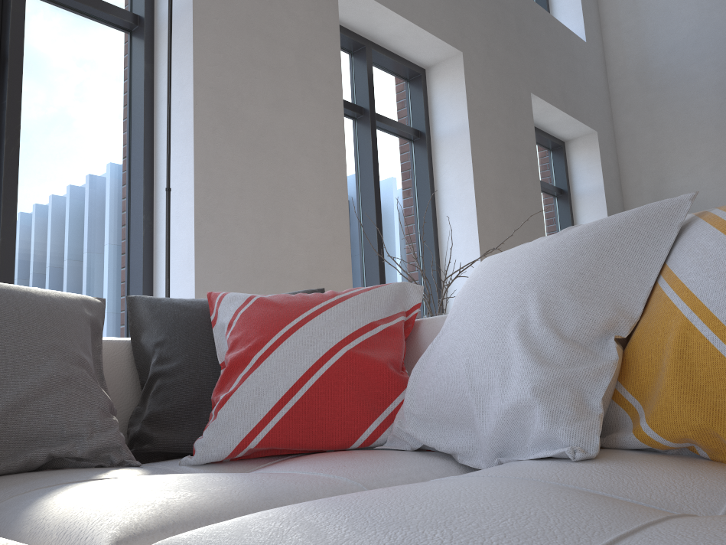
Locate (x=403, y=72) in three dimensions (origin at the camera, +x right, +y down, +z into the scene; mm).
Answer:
(304, -1500, 5099)

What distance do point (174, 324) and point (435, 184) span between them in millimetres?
3600

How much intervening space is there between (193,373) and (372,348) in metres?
0.43

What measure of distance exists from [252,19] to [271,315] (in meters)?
2.45

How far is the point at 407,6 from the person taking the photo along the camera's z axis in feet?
14.9

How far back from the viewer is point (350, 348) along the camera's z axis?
4.57 feet

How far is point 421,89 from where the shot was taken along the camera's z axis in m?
5.12

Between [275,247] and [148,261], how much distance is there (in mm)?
599

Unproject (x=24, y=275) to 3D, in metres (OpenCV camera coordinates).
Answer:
(-1.44, 0.01, 2.86)

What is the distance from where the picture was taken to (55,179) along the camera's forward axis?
3.03m

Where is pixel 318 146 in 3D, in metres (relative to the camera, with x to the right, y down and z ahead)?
(-0.24, -0.68, 3.66)

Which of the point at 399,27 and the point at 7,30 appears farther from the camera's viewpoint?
the point at 399,27

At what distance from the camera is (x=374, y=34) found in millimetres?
4664

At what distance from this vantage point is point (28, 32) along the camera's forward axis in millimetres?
3056

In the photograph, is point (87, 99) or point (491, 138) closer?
point (87, 99)

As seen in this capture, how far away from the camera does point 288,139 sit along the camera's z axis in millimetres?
3499

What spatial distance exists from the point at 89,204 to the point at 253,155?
795 millimetres

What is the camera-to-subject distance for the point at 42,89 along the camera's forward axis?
3059 mm

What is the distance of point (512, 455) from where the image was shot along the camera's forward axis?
103 cm

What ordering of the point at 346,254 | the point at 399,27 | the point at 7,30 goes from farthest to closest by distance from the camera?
the point at 399,27 > the point at 346,254 > the point at 7,30

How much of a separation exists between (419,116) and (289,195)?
79.3 inches

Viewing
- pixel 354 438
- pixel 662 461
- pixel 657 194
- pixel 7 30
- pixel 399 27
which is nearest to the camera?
pixel 662 461
